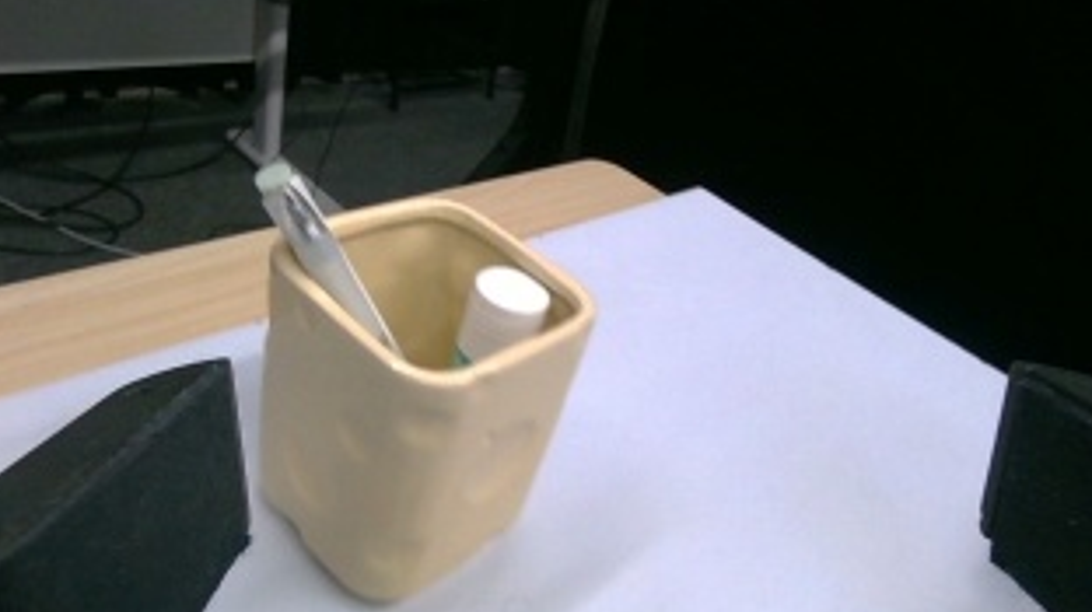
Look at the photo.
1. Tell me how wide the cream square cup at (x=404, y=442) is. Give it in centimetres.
9.9 centimetres.
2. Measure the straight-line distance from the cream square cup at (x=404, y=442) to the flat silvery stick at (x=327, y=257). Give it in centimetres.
5.8 centimetres.
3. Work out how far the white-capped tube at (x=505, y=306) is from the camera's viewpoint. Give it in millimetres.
244 millimetres.
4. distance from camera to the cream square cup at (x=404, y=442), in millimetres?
210 millimetres.
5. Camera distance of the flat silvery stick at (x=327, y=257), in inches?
8.6 inches.
